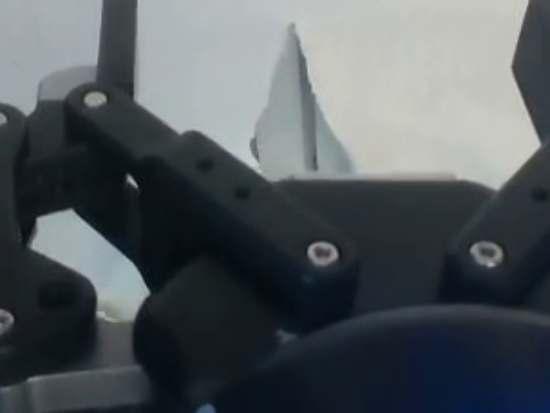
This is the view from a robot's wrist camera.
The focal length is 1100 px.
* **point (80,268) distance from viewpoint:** 31.8 inches
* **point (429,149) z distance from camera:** 29.3 inches
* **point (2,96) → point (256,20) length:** 6.7 inches
